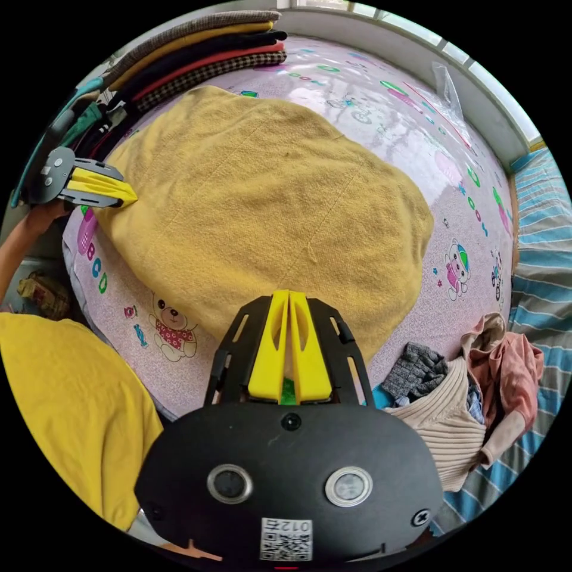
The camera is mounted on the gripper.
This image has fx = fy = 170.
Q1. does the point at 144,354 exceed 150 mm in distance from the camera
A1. yes

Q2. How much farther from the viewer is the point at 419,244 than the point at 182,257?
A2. 46 mm

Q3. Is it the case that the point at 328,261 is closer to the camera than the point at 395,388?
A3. yes

